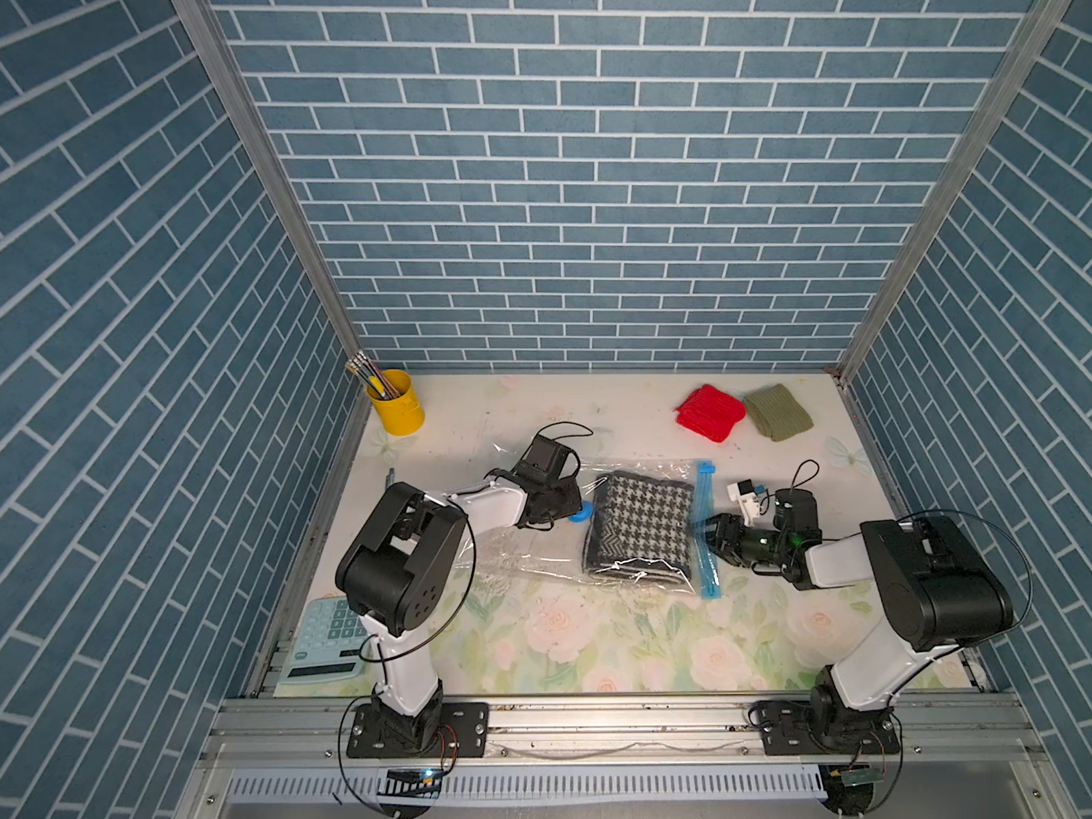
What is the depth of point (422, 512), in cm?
54.9
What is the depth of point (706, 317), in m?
1.140
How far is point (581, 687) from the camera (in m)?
0.790
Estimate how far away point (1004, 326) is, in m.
0.799
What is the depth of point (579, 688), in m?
0.789
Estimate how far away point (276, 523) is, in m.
0.911
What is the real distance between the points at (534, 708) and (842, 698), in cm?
44.2
